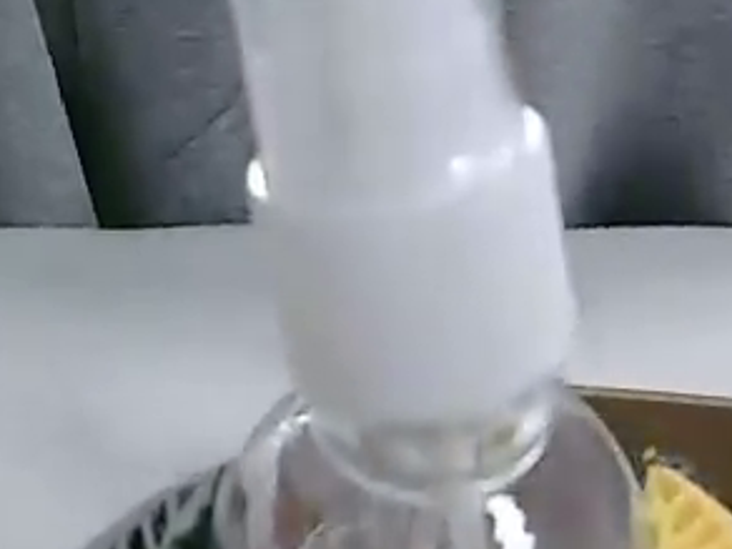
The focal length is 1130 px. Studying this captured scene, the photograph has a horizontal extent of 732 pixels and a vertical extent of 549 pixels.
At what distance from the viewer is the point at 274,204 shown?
88 millimetres

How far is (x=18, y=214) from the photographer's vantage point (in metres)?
0.46

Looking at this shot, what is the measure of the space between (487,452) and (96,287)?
35.0cm

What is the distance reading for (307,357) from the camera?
0.304 ft

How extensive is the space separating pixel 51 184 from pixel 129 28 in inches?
2.93

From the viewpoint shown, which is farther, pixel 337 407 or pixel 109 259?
pixel 109 259

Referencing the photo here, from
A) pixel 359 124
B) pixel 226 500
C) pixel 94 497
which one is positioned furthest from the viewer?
pixel 94 497

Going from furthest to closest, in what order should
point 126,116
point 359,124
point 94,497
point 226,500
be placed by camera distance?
point 126,116 → point 94,497 → point 226,500 → point 359,124

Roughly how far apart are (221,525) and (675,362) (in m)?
0.30

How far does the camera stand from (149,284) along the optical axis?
1.405ft

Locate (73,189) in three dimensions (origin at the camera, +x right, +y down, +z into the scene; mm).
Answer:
(-118, -34, 458)

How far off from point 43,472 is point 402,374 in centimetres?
27.6

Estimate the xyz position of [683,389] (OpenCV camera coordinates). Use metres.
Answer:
(0.106, 0.039, 0.377)

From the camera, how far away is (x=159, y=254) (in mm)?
445

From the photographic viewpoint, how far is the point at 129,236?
0.46 meters

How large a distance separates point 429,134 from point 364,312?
15 mm

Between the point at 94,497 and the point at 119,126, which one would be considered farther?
the point at 119,126

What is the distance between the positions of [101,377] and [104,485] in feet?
0.17

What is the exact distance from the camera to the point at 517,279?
0.293ft

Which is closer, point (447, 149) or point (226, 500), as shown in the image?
point (447, 149)

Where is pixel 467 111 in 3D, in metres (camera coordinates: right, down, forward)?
(0.007, -0.012, 0.082)

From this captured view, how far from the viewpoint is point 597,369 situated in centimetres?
38.7

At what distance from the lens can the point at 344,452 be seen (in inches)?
3.81
